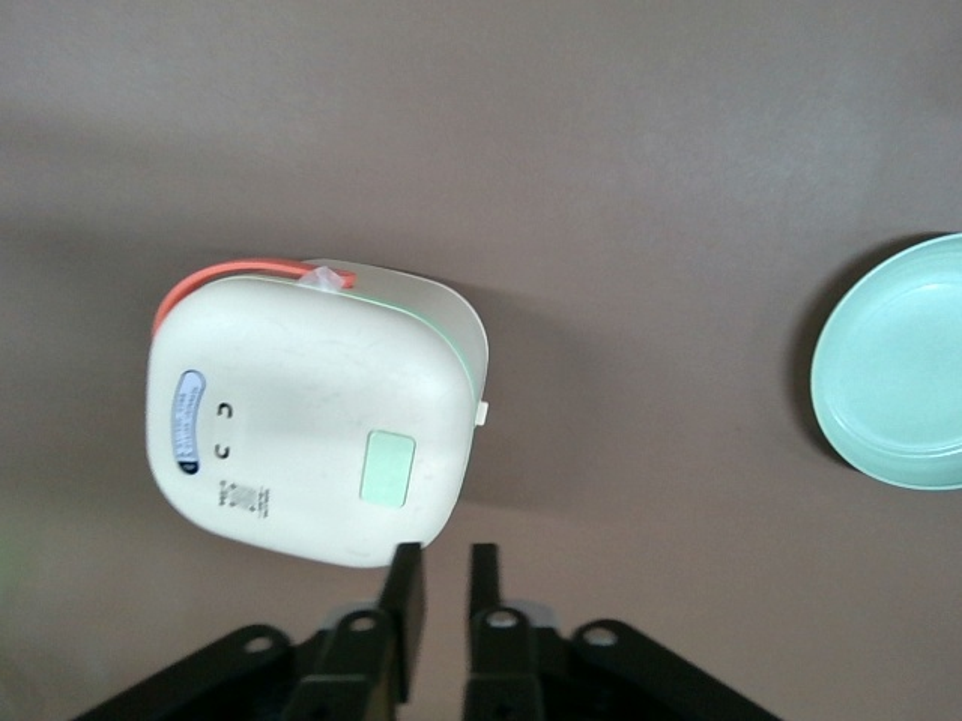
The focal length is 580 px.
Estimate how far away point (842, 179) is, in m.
0.419
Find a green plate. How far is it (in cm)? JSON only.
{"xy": [887, 364], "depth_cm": 44.3}
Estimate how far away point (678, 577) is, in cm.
52.0
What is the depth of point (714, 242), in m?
0.439
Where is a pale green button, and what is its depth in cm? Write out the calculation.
Location: (388, 458)
Opposite edges: (364, 464), (409, 472)
Span in pixels = sqrt((409 - 364)^2 + (472 - 464)^2) = 46 px
Actual span: about 2.5 cm
Distance from the camera = focal length * actual span / span in pixels = 580 * 2.5 / 46 = 31.5 cm
